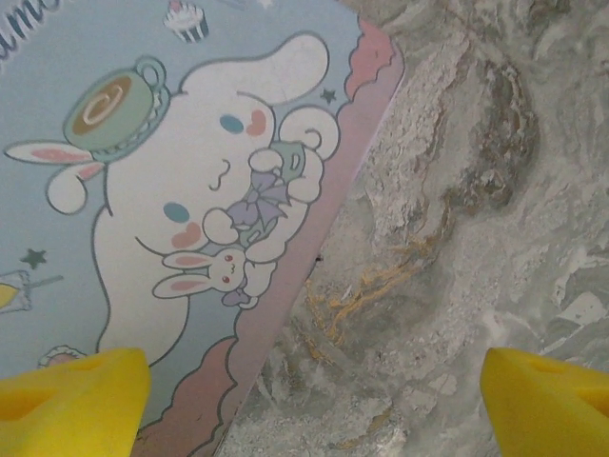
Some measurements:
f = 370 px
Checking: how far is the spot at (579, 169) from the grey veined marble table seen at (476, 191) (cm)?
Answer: Around 8.6 centimeters.
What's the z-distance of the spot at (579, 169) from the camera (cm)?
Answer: Around 25.4 centimeters.
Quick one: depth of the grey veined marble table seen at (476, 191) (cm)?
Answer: Around 23.2 centimeters.
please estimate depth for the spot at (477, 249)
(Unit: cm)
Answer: Around 22.6 centimeters.
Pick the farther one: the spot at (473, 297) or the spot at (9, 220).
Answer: The spot at (473, 297).
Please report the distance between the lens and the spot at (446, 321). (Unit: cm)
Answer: Around 21.3 centimeters.
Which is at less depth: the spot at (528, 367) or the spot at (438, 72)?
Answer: The spot at (528, 367).
